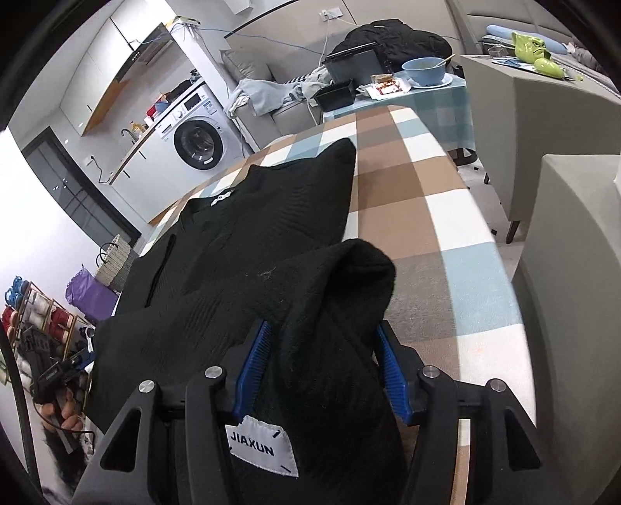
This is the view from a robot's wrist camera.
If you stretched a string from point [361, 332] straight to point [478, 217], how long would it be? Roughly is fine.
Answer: Estimated: 13 centimetres.
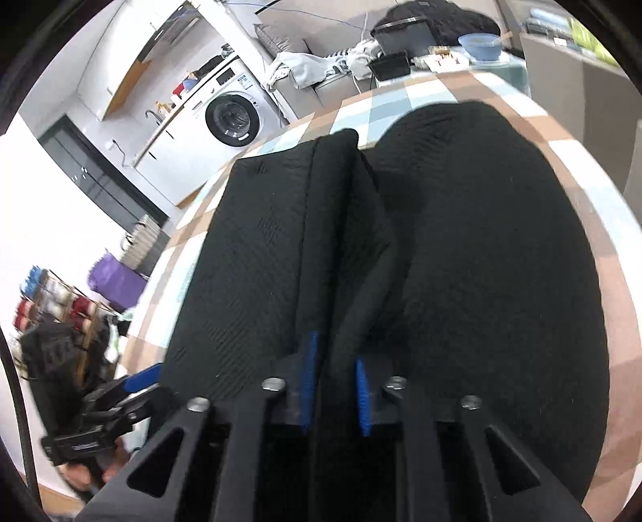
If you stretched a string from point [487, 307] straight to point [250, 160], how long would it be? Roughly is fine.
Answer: Estimated: 26 centimetres.
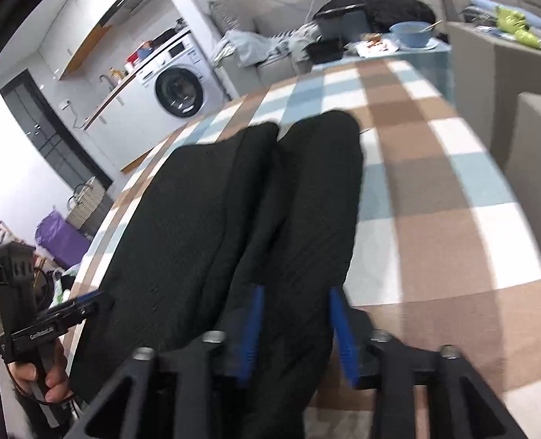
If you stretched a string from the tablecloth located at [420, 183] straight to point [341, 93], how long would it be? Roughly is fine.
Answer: Estimated: 24 centimetres.
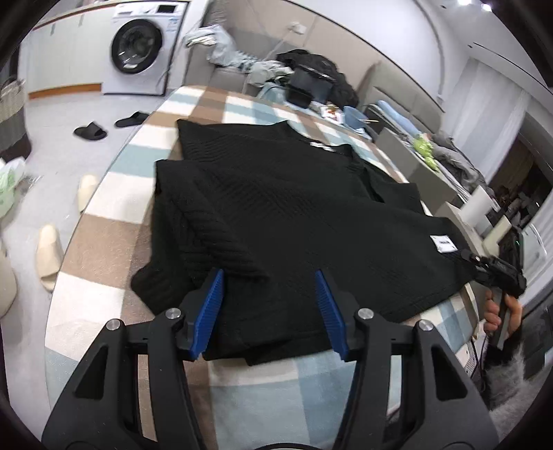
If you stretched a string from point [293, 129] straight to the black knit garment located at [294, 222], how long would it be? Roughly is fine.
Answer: Estimated: 27 centimetres.
